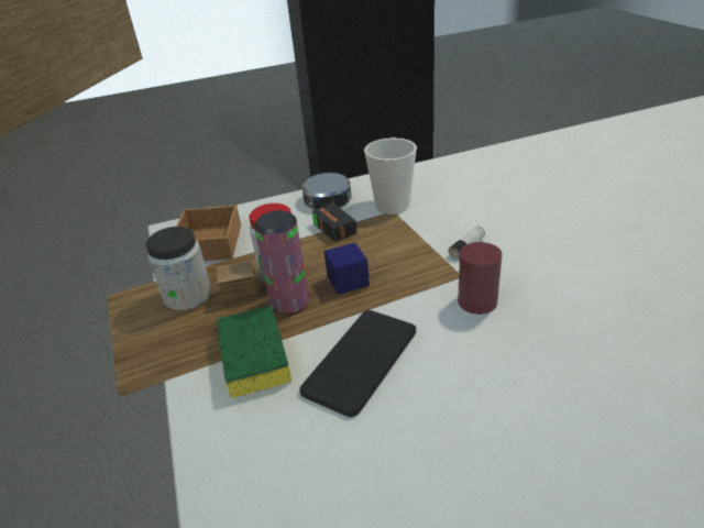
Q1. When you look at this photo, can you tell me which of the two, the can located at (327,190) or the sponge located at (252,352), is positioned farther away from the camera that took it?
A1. can

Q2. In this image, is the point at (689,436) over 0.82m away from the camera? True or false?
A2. false

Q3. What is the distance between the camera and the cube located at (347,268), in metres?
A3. 0.743

